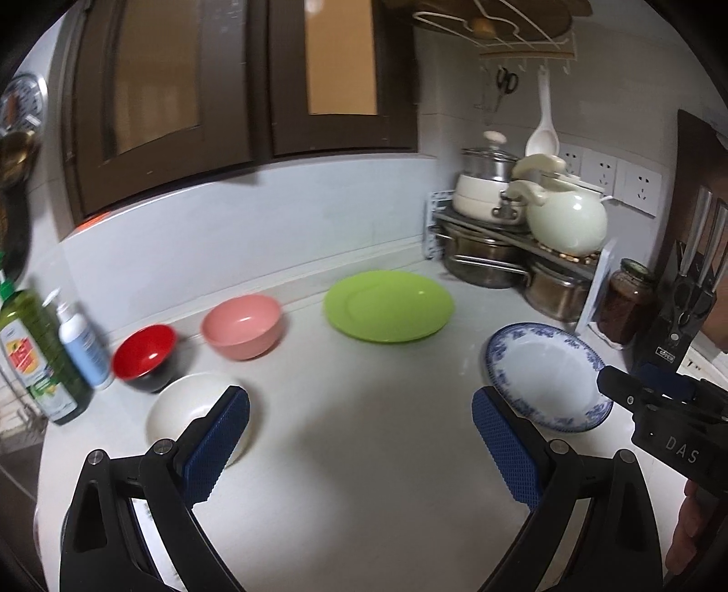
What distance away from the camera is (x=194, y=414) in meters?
0.28

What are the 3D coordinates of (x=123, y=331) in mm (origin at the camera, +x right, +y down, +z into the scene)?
(-419, 38, 361)

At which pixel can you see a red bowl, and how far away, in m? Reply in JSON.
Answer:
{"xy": [144, 353], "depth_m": 0.344}

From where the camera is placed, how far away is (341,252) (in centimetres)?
54.6

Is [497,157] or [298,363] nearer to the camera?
[298,363]

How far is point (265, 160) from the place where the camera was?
17.16 inches

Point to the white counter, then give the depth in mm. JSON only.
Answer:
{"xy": [364, 455], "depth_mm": 260}

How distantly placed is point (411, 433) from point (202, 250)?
1.330 feet

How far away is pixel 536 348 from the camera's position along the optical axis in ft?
1.22

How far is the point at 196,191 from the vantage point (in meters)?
0.35

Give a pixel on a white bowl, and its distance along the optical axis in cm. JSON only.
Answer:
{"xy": [181, 410], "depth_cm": 27.2}

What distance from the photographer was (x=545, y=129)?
13.93 inches

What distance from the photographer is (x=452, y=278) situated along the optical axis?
580mm

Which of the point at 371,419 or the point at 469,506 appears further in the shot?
the point at 371,419

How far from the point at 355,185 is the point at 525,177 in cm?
31.7

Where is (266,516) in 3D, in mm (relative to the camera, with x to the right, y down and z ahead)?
(-88, 194, 200)

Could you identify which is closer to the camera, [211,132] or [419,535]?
[419,535]

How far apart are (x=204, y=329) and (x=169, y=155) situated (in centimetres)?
27.1

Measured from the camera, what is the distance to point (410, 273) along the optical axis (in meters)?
0.56

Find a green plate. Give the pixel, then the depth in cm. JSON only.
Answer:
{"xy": [389, 305], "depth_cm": 49.1}

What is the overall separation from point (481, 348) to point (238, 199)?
0.44 m

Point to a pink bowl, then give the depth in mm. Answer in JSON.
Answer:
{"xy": [240, 326], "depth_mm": 426}
